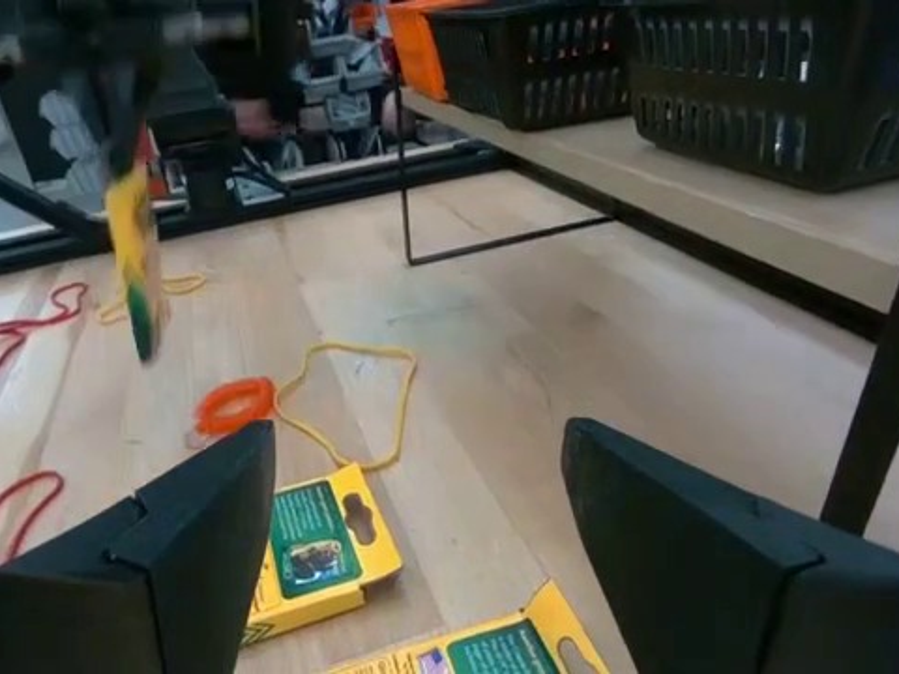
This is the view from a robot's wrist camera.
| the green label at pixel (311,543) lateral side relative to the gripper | left |
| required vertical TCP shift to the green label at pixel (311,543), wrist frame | down by 12 centimeters |
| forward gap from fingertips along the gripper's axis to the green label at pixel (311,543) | 13 centimeters |
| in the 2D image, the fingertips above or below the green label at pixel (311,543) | above |
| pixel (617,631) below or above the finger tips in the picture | below |
